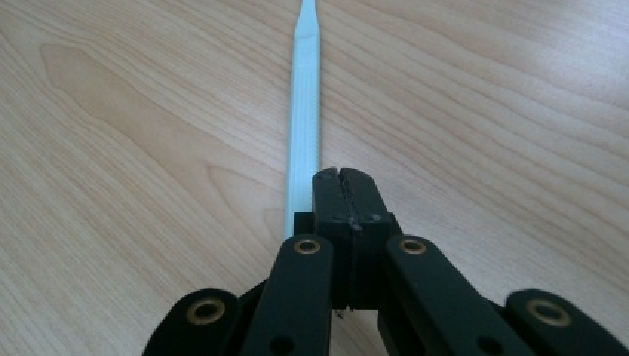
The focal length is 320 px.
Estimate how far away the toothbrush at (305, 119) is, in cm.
12.8
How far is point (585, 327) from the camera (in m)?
0.052
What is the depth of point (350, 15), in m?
0.158
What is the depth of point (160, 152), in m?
0.135
